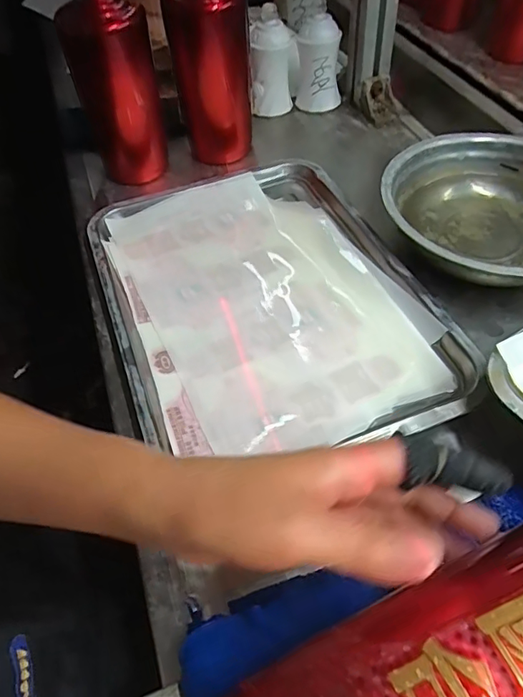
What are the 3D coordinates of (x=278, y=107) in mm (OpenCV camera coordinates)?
(23, -326, 661)

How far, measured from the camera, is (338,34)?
0.597m

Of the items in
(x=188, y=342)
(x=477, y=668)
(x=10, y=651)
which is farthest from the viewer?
(x=188, y=342)

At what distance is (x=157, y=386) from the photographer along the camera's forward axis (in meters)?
0.389

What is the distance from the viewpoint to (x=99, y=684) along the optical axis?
11.01 inches

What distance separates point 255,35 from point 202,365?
0.450 m

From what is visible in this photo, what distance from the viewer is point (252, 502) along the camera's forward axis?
20.0 cm

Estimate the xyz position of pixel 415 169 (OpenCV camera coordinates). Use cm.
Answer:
(16.1, -18.8, 51.5)

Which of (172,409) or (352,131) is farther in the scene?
(352,131)

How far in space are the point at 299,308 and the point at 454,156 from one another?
0.245 meters

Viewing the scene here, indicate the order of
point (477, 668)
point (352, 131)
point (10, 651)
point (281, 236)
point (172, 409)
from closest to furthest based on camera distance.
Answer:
point (477, 668) → point (10, 651) → point (172, 409) → point (281, 236) → point (352, 131)

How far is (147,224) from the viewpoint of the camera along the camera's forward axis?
51.5 cm

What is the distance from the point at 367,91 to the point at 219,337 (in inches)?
16.90

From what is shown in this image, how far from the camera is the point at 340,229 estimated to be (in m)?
0.514

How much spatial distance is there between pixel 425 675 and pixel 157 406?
0.825ft

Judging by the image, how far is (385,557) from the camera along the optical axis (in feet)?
0.636

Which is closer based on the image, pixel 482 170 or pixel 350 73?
pixel 482 170

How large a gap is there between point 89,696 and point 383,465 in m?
0.205

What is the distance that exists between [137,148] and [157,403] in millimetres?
372

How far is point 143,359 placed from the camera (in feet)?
1.321

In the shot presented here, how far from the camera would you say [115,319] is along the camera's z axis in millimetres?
418

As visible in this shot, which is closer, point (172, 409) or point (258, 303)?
point (172, 409)

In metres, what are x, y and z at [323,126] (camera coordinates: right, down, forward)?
(0.081, -0.295, 0.651)
